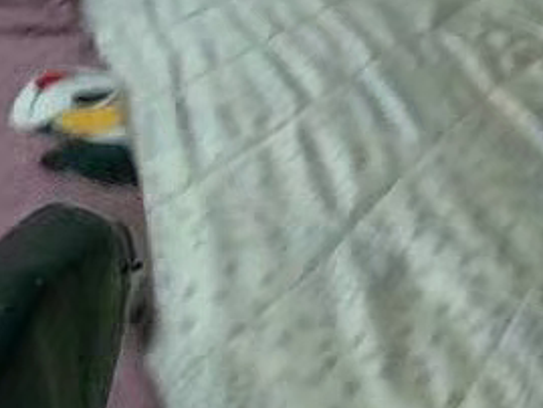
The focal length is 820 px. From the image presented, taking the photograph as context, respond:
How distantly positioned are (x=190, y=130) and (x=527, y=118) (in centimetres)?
21.6

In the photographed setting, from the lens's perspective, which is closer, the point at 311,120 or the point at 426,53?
the point at 311,120

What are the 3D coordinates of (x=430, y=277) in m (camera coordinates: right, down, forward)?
(0.075, 0.034, 0.381)

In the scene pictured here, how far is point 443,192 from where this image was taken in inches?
17.48

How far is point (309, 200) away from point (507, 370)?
0.15 metres

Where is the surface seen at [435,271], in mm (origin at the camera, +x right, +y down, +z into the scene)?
(78, 32, 385)

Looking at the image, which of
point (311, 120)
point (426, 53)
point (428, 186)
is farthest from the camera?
point (426, 53)

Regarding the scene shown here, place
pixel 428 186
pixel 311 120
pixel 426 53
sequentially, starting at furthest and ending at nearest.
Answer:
1. pixel 426 53
2. pixel 311 120
3. pixel 428 186

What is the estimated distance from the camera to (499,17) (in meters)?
0.69

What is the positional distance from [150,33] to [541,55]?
0.31 m

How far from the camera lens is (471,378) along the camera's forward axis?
32.5 cm

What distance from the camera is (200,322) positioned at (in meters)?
0.36

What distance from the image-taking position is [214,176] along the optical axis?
0.47 metres

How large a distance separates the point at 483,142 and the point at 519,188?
0.06 meters

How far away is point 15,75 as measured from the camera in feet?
1.75

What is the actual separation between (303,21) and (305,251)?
1.086ft

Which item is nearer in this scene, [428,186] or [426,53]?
[428,186]

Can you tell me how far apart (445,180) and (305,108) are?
0.12 metres

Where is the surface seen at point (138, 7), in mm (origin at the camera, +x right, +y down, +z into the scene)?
(-114, -171, 721)

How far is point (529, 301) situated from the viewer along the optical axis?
363 millimetres

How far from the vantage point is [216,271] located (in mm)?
393

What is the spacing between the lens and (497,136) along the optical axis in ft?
1.64
